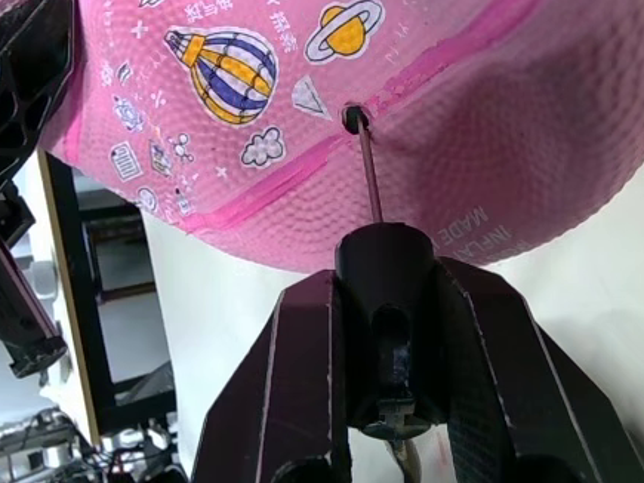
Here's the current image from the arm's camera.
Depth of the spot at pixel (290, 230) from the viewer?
Maybe 135 millimeters.
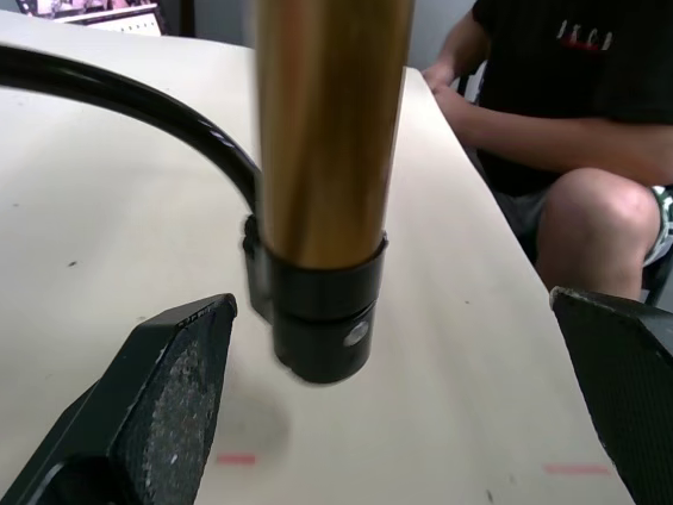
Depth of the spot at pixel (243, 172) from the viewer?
Maybe 109 millimeters.
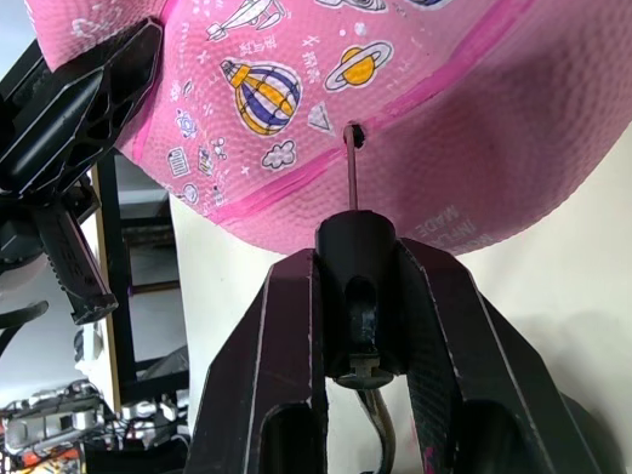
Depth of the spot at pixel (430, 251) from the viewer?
Maybe 87 millimeters.
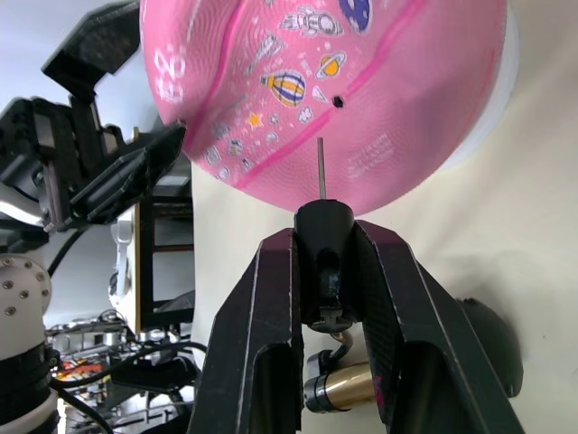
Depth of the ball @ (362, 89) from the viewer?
Maybe 151 millimeters.
